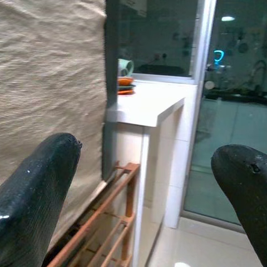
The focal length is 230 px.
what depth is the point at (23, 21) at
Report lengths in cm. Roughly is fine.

23 cm

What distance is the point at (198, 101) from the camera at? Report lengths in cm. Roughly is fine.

104 cm

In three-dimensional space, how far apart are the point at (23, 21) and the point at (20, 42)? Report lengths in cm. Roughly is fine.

2 cm

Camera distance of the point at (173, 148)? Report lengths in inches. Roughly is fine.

42 in

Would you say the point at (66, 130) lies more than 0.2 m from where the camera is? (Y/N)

Y

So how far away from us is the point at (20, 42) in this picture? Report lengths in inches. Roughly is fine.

9 in

